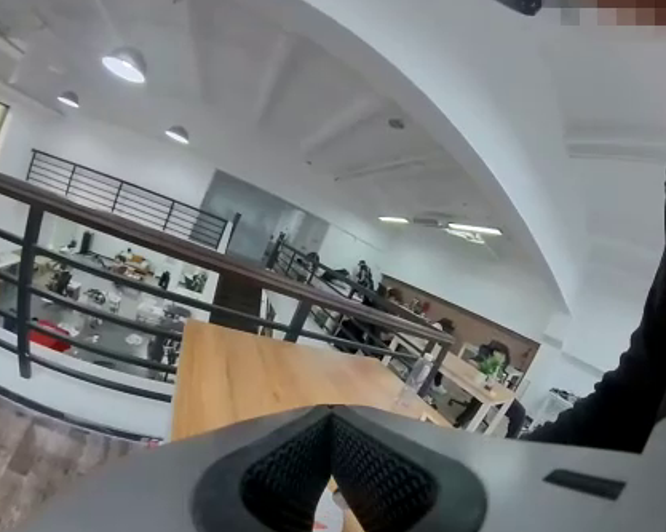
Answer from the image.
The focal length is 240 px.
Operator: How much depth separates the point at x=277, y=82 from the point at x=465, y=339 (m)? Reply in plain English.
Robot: Looks like 0.80 meters.
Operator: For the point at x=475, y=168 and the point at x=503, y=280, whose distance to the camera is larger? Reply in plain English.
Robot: The point at x=503, y=280 lies farther out.
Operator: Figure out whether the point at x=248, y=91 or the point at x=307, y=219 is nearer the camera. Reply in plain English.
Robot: The nearer one is the point at x=248, y=91.
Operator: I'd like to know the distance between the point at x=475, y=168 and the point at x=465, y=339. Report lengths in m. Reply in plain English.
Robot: ~3.85 meters
